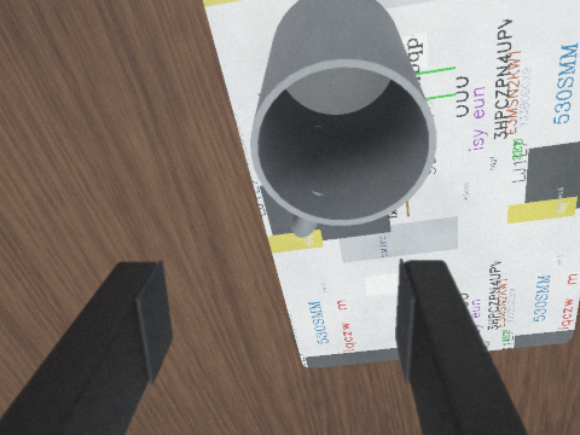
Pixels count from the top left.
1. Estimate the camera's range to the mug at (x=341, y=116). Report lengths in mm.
about 321 mm
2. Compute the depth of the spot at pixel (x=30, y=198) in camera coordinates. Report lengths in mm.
about 377 mm
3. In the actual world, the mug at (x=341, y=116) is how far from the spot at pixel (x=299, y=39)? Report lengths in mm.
about 98 mm
